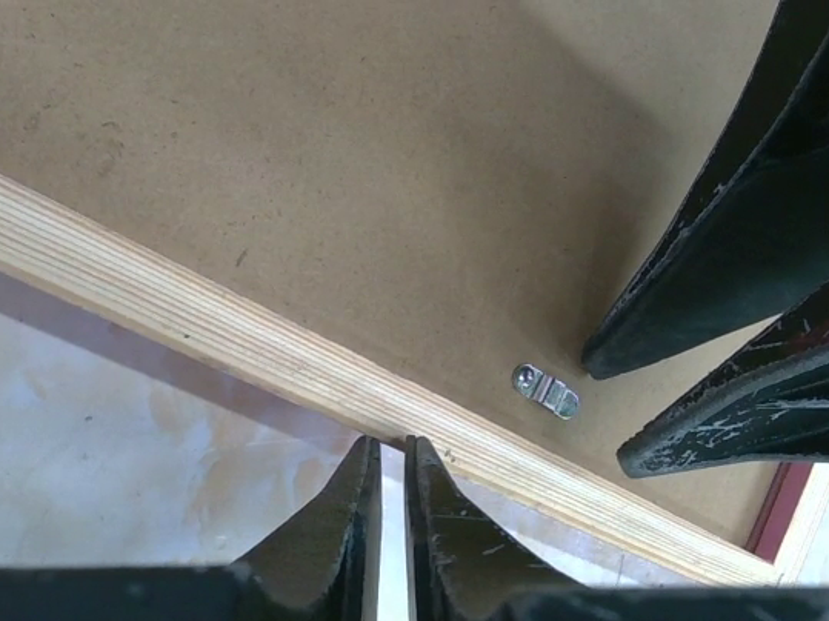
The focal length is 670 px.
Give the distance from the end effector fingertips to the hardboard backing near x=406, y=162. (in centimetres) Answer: 6.9 cm
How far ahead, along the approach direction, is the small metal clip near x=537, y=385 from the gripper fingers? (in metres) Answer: 0.030 m
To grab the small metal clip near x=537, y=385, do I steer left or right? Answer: Right
